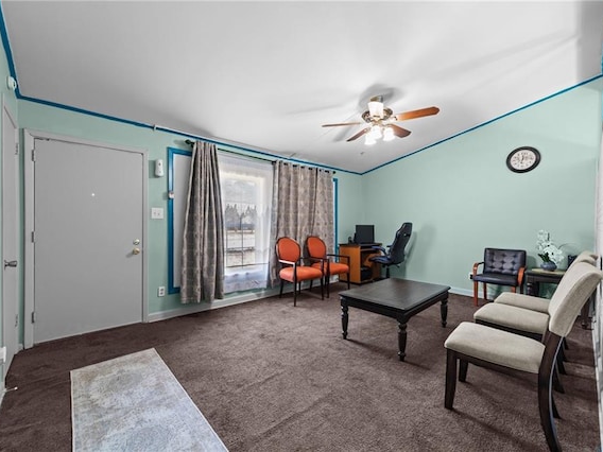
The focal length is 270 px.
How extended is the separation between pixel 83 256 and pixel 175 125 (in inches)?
68.3

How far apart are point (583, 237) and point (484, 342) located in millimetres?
3260

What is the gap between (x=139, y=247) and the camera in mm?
3090

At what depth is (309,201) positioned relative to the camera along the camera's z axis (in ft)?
16.1

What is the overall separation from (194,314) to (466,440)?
2988 mm

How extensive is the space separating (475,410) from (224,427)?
1537mm

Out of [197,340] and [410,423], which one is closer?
[410,423]

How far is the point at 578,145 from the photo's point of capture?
3663 millimetres

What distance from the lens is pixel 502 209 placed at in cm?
422

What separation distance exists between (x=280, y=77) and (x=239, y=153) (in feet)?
5.28

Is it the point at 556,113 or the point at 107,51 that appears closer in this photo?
the point at 107,51

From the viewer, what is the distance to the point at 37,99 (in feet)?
8.18

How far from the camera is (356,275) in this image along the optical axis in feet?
16.7

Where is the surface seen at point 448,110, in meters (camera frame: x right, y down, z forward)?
(1.95, -1.53, 3.71)

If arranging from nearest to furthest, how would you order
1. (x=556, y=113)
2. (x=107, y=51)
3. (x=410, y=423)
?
1. (x=410, y=423)
2. (x=107, y=51)
3. (x=556, y=113)

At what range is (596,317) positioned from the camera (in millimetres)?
2834

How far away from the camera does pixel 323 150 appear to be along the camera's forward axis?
14.8 feet

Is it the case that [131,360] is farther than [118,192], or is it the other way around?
[118,192]

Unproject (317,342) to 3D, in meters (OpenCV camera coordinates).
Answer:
(0.16, 1.15, 2.71)

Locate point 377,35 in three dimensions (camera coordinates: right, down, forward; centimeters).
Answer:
(60, -151, 219)

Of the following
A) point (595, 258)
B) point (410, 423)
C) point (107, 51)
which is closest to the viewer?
point (410, 423)

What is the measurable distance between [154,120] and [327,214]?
10.4ft

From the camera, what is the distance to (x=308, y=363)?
7.54ft
